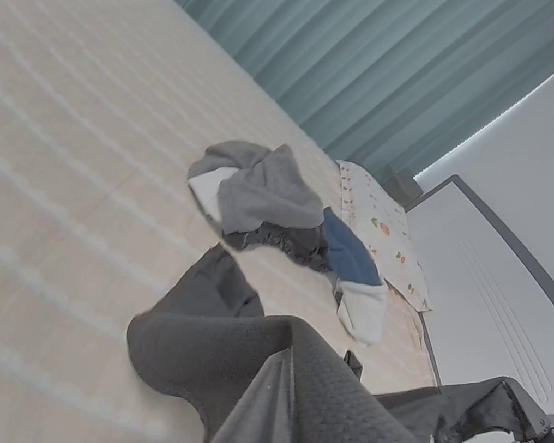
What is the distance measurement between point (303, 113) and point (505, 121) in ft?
3.896

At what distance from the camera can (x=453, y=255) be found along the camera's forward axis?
956 mm

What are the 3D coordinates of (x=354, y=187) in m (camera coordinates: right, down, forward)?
(0.312, -0.136, 1.106)

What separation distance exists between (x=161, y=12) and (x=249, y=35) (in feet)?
2.160

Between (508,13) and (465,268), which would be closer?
(465,268)

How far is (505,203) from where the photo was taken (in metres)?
0.924

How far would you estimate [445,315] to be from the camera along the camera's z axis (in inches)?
32.22

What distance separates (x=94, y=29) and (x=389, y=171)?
1637mm

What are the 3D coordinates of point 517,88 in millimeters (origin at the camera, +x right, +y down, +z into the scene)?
(1429, -798, 1230)

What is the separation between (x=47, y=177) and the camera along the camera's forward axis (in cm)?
27.8

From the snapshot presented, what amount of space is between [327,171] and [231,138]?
582 mm

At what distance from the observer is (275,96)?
5.100 ft

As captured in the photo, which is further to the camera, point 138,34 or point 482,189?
point 482,189

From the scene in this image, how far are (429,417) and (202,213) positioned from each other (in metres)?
0.401

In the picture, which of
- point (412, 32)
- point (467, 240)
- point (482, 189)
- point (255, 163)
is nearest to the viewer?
point (255, 163)

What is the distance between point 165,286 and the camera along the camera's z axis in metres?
0.326

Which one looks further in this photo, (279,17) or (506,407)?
(279,17)

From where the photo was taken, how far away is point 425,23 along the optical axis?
46.58 inches

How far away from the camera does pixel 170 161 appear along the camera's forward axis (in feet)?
1.512

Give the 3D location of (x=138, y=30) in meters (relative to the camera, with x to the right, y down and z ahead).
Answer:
(-0.393, -0.521, 0.645)

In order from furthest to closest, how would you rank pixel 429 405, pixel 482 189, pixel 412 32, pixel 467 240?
pixel 412 32 > pixel 482 189 > pixel 467 240 > pixel 429 405

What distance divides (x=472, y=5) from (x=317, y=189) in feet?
4.625

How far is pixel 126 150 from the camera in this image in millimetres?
396
